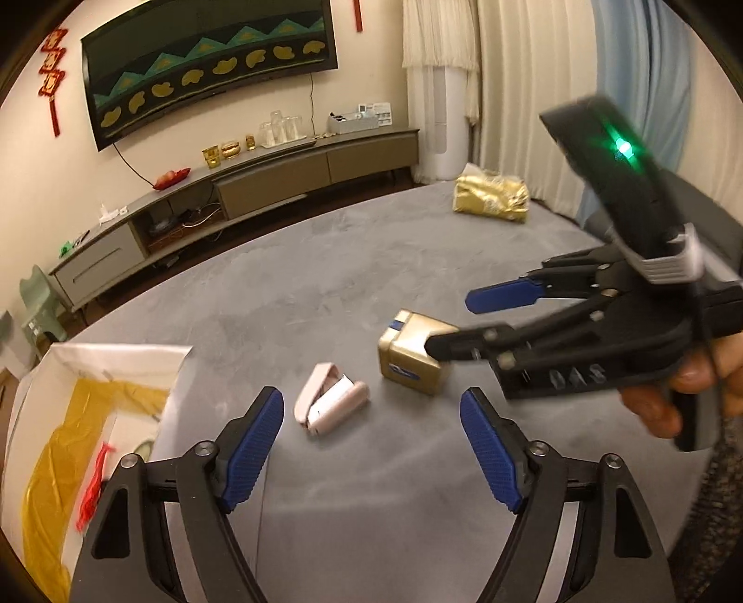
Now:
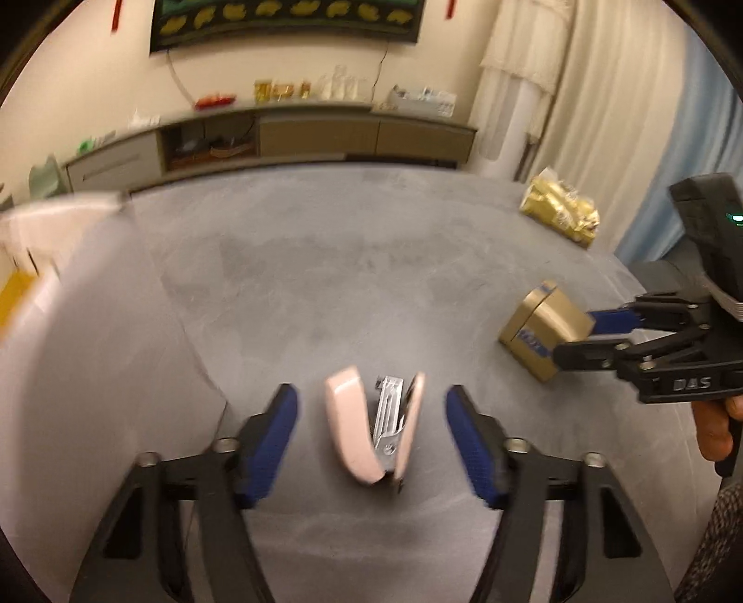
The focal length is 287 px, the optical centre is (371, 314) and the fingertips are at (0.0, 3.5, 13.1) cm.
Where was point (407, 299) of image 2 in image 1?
[356, 327]
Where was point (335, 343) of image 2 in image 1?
[310, 372]
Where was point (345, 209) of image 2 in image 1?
[302, 266]
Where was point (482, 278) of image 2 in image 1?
[415, 291]
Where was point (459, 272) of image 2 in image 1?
[396, 292]
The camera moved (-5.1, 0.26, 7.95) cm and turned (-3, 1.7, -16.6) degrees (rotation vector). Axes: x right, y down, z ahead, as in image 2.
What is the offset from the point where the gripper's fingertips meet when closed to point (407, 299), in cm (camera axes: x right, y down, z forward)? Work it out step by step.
Same point in image 1: (356, 327)
Lens distortion: small
Corrected for the turn = (356, 327) rotated by (3, -1.7, 16.6) degrees = (347, 306)
Shift in x = 347 - 407 = -60 px
Pixels from centre = 347 - 371 = -24 px
Depth = (focal length * move right - pixels from centre * move ahead) / shift = (287 * (-5.1) - (-24) * 7.95) / (-60) = (-1463.7 - (-190.8)) / (-60) = -1272.9 / (-60) = 21.2 cm
Right of the camera = (x - centre x) * depth / focal length = (407 - 371) * 21.2 / 287 = 2.7 cm
Down from the camera = (y - centre y) * depth / focal length = (299 - 314) * 21.2 / 287 = -1.1 cm
Offset = (right, down, depth) - fingertips = (2.7, -1.1, 21.2) - (0.0, 3.5, 13.1) = (2.7, -4.6, 8.1) cm
Between the fingers? no
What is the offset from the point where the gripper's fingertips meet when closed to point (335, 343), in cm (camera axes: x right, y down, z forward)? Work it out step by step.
Same point in image 1: (310, 372)
Lens distortion: small
Corrected for the turn = (310, 372) rotated by (3, -1.7, 16.6) degrees = (290, 336)
Shift in x = 290 - 335 = -45 px
Pixels from centre = 290 - 371 = -81 px
Depth = (focal length * move right - pixels from centre * move ahead) / shift = (287 * (-5.1) - (-81) * 7.95) / (-45) = (-1463.7 - (-643.95)) / (-45) = -819.75 / (-45) = 18.2 cm
Right of the camera = (x - centre x) * depth / focal length = (335 - 371) * 18.2 / 287 = -2.3 cm
Down from the camera = (y - centre y) * depth / focal length = (343 - 314) * 18.2 / 287 = 1.8 cm
Offset = (right, down, depth) - fingertips = (-2.3, 1.8, 18.2) - (0.0, 3.5, 13.1) = (-2.3, -1.7, 5.1) cm
Between the fingers? no
